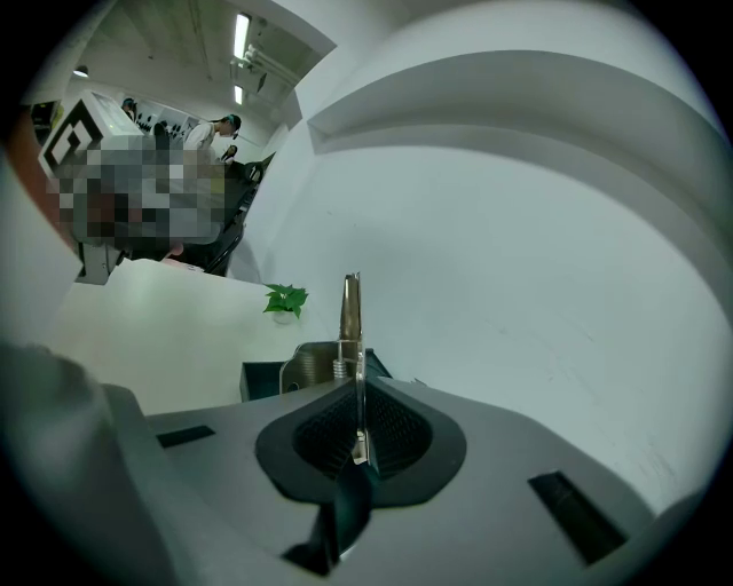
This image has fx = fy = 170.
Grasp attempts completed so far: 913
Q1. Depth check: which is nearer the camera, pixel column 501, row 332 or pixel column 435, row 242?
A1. pixel column 501, row 332

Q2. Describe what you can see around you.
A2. My gripper is in the foreground, with a metal object standing up near its middle and a dark box-like object just beyond. A small potted plant sits on a table ahead, next to a plain wall. At the upper left, the view opens into a room with a few people, and part of that area is pixelated.

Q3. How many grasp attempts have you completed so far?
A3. 913 grasp attempts

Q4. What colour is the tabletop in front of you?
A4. The tabletop is white.

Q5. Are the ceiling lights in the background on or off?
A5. The ceiling lights are on.

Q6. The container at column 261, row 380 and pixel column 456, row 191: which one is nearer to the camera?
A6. container at column 261, row 380

